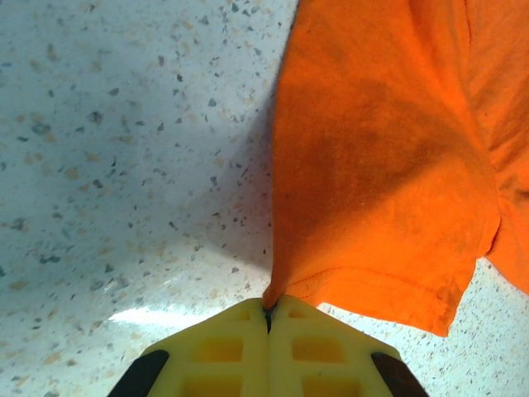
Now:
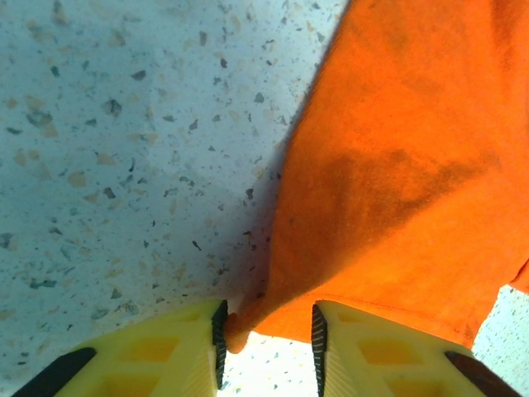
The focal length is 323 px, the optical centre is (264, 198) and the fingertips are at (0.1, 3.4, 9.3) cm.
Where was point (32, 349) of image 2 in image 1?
[44, 315]
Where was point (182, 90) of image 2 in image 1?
[148, 101]
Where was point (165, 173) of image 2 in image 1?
[141, 166]
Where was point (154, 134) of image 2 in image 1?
[130, 136]
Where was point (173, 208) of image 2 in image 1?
[150, 195]
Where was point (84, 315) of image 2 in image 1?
[84, 287]
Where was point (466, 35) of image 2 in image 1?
[395, 41]
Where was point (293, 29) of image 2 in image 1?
[233, 47]
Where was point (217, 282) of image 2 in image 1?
[195, 258]
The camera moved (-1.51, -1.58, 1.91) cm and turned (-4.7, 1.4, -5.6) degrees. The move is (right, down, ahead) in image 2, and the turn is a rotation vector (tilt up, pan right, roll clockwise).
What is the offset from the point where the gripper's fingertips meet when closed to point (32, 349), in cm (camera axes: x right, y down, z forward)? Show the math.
In image 1: (44, 315)
Lens distortion: small
Corrected for the turn = (44, 315) rotated by (4.7, -1.4, 5.6) degrees = (28, 266)
Disparity in y = 266 − 349 = -83 px
Pixels from centre = 266 − 198 = 68 px
Depth = (focal length × move down − pixels from centre × move ahead) / disparity = (323 × (-1.58) − 68 × 1.91) / (-83) = (-510.34 − 129.88) / (-83) = -640.22 / (-83) = 7.7 cm
Right of the camera = (x − centre x) × depth / focal length = (32 − 264) × 7.7 / 323 = -5.5 cm
Down from the camera = (y − centre y) × depth / focal length = (349 − 198) × 7.7 / 323 = 3.6 cm
Offset = (right, down, depth) − fingertips = (-5.5, 3.6, 7.7) − (0.1, 3.4, 9.3) = (-5.6, 0.2, -1.6) cm
Between the fingers? no
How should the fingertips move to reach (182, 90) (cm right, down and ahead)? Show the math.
In image 1: (148, 101)
Lens distortion: small
Corrected for the turn = (148, 101) rotated by (4.7, -1.4, 5.6) degrees = (147, 58)
Disparity in x = 147 − 182 = -35 px
Pixels from centre = 147 − 264 = -117 px
Depth = (focal length × move right − pixels from centre × move ahead) / disparity = (323 × (-1.51) − (-117) × 1.91) / (-35) = (-487.73 − (-223.47)) / (-35) = -264.26 / (-35) = 7.6 cm
Right of the camera = (x − centre x) × depth / focal length = (182 − 264) × 7.6 / 323 = -1.9 cm
Down from the camera = (y − centre y) × depth / focal length = (90 − 198) × 7.6 / 323 = -2.5 cm
Offset = (right, down, depth) − fingertips = (-1.9, -2.5, 7.6) − (0.1, 3.4, 9.3) = (-2.0, -5.9, -1.7) cm
Between the fingers? no
